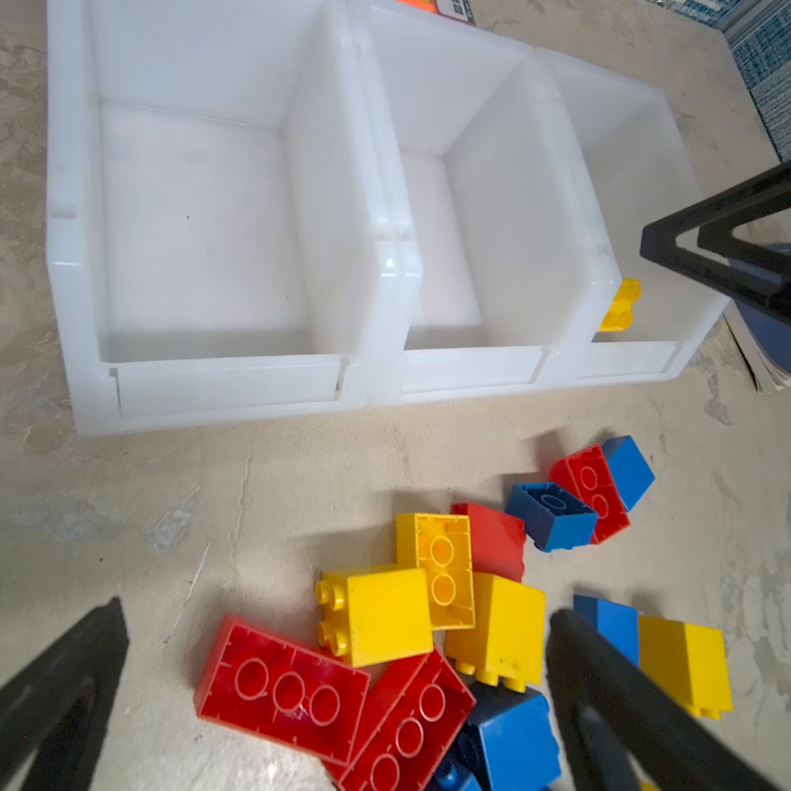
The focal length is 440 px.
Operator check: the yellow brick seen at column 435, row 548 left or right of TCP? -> right
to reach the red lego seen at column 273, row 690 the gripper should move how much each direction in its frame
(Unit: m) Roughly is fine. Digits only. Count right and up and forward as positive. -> (-0.02, -0.09, 0.04)
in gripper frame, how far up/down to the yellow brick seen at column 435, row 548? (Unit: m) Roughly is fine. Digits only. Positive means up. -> -0.08
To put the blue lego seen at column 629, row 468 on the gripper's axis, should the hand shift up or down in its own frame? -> down
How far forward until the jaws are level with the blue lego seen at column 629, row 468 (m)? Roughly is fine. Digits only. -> 0.17
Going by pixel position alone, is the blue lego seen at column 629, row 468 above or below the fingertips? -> above
